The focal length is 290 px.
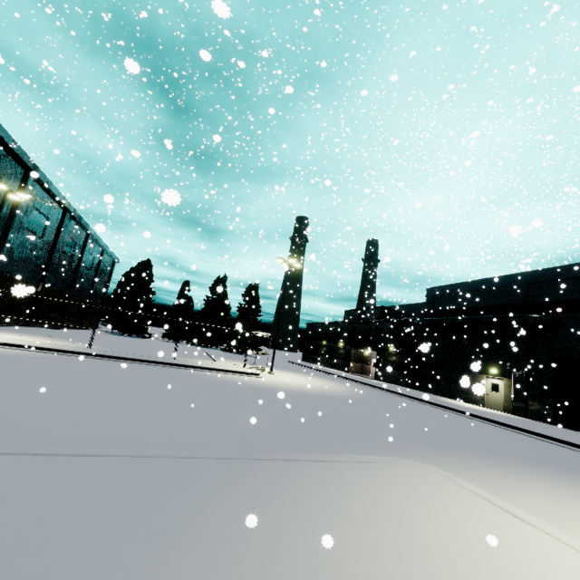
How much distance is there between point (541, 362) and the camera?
2091 centimetres

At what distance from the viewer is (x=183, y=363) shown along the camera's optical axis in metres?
19.9

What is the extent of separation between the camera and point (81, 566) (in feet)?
8.81

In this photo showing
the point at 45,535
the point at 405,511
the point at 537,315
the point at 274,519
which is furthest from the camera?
the point at 537,315

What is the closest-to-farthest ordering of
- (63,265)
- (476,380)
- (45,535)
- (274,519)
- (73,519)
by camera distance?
(45,535) < (73,519) < (274,519) < (476,380) < (63,265)

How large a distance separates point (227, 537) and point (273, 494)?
126 cm

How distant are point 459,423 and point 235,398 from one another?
39.0ft

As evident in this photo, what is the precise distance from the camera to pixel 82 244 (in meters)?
46.5

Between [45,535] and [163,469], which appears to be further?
[163,469]

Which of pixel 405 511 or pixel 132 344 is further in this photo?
pixel 132 344

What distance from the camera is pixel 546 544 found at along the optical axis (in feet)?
14.2

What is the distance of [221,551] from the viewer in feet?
10.4

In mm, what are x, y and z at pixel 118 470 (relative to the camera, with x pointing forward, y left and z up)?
(4496, 2663, -2803)

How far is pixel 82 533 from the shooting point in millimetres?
3098

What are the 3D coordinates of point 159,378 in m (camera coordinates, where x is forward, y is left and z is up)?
(14.64, 6.61, -4.46)

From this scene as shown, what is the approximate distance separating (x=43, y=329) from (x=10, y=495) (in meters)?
39.6

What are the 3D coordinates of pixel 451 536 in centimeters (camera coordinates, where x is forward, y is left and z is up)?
(414, -231, -352)

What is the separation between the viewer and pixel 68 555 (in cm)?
277

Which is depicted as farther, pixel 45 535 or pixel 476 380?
pixel 476 380

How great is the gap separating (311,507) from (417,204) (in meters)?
6.73

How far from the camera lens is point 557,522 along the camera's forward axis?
225 inches

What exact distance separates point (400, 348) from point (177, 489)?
109ft

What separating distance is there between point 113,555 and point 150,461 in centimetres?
222
